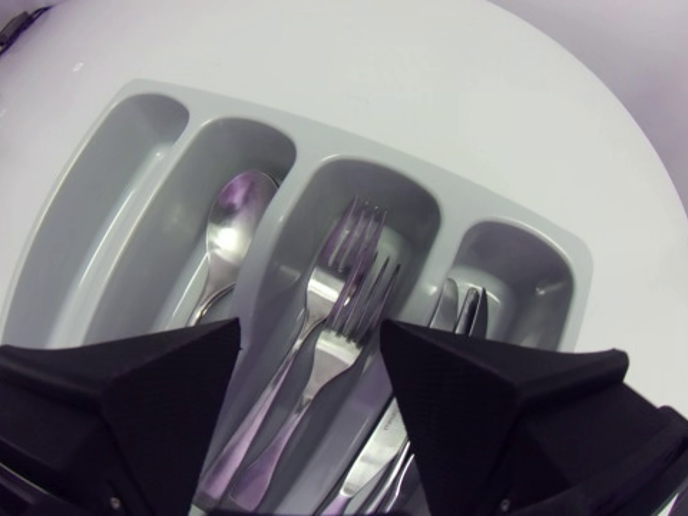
> how far is the point at (125, 318) from the point at (103, 250) in real life
Use millimetres. Digits only.
77
> I need to know which is nearer the camera, the point at (433, 78) or the point at (103, 250).
point at (103, 250)
> For this image, determine the depth of the point at (446, 88). Use millimetres. Digits only.
211
